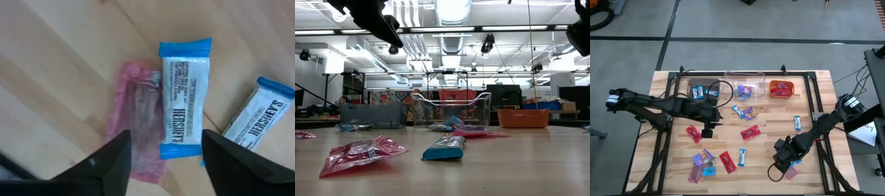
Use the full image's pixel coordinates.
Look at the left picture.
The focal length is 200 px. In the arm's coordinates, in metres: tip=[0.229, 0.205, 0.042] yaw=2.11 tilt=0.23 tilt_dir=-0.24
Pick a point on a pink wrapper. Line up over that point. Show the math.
Pink wrapper: at (139, 126)
Going straight down, the gripper lands at: (176, 108)
Gap right in the image ≈ -0.028 m
Gap up in the image ≈ -0.020 m
Image right, in the arm's axes = (cos(yaw), sin(yaw)) = (cos(2.11), sin(2.11)) = (-0.513, 0.858)
Image up, in the arm's axes = (-sin(yaw), cos(yaw)) = (-0.858, -0.513)
Move = gap right × image right + gap up × image up = -0.028 × (-0.513, 0.858) + (-0.020) × (-0.858, -0.513) = (0.032, -0.014) m
Target = tip + move = (0.229, 0.205) + (0.032, -0.014) = (0.261, 0.191) m
Distance to move = √(0.032² + (-0.014)²) = 0.035 m
Lined up to begin with (within 0.02 m)? 0.035 ≥ 0.02, so no
